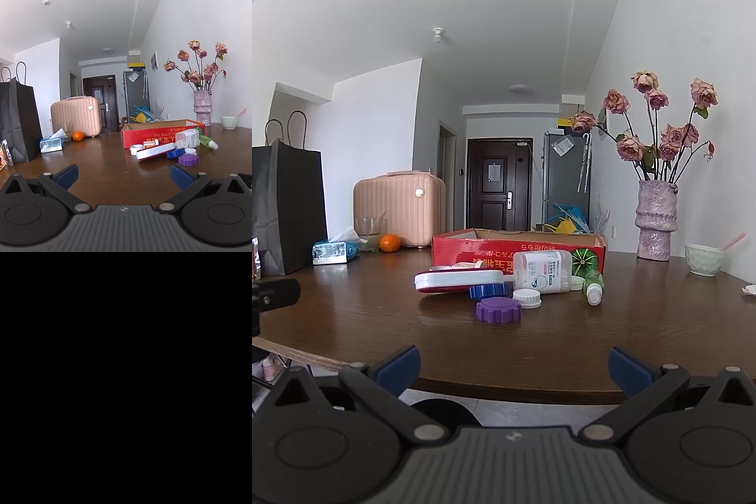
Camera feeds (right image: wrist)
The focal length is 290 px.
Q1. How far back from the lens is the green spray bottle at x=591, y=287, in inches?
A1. Close to 15.2 in.

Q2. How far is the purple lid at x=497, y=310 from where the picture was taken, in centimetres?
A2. Looks like 32.3 cm.

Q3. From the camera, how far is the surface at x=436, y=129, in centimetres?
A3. Estimated at 358.7 cm.

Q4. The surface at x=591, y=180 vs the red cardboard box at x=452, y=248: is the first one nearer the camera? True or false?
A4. false

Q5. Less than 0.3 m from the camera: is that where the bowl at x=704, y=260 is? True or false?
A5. false

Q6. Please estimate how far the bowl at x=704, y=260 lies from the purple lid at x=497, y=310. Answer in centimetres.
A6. approx 55.2 cm

